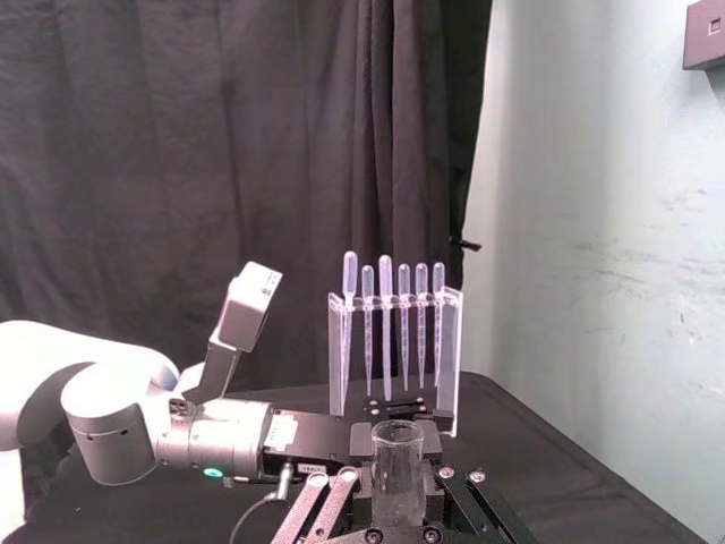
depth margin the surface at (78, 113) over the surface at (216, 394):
0.77 m
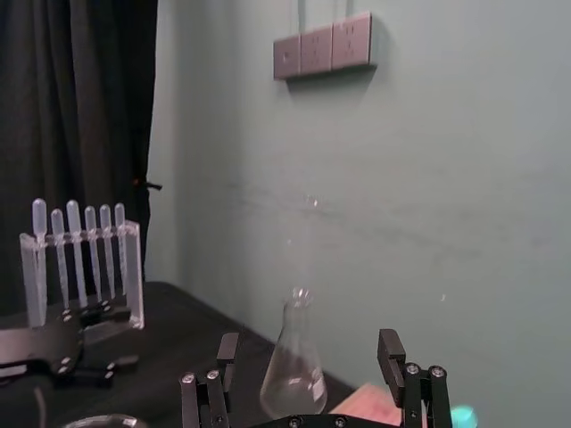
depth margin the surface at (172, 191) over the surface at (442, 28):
0.74 m
